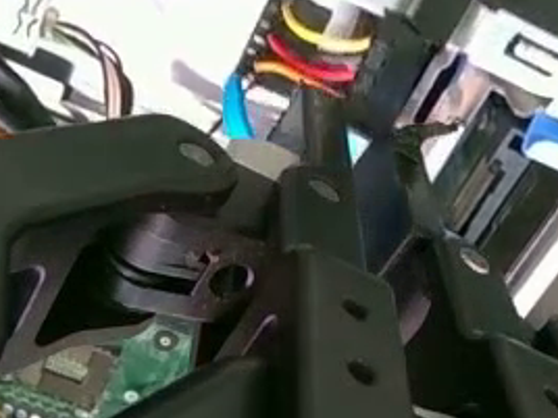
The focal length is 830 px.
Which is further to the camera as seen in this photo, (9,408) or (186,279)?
(9,408)

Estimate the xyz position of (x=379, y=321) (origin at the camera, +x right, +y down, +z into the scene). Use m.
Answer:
(0.011, 0.012, 0.092)

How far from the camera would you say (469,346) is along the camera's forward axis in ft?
0.343

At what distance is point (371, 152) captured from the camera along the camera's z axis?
0.158 metres

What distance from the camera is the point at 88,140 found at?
0.103 metres

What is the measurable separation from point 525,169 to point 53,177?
0.436 feet

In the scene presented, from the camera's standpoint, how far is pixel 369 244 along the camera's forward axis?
14.2cm

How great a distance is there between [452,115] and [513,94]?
20mm

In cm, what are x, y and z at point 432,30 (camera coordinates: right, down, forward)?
(3.1, -3.6, 16.7)

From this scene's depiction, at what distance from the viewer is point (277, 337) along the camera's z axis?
89 mm

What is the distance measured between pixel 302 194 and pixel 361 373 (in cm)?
4.0

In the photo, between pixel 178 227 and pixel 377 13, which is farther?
pixel 377 13

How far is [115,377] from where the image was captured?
0.413 m

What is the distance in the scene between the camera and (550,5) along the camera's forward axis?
6.22 inches

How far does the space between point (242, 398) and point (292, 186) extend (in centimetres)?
4.4

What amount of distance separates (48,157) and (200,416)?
3.8 cm

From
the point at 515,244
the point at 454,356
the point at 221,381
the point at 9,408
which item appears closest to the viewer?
the point at 221,381

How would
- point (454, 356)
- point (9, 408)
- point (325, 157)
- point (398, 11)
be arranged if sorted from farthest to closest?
point (9, 408), point (398, 11), point (325, 157), point (454, 356)

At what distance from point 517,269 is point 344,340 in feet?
0.450

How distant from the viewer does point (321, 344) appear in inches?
3.26

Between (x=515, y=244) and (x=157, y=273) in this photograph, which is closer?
(x=157, y=273)

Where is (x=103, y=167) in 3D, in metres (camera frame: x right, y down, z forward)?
(-0.021, -0.005, 0.100)

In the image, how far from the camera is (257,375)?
85 mm
